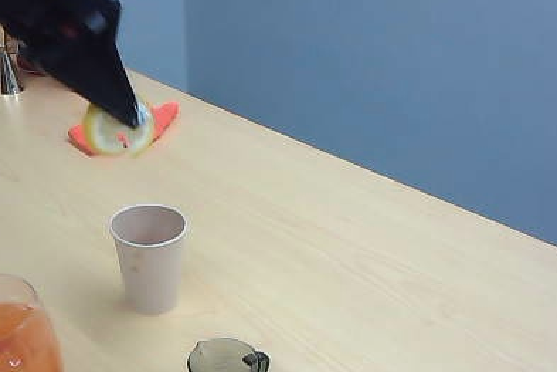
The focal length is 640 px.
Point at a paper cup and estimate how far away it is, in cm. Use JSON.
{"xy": [149, 232], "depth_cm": 66.5}
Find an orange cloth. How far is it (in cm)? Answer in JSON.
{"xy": [165, 112], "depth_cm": 102.8}
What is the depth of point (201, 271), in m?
0.721
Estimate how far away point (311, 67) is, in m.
1.969
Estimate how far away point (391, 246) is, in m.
0.770
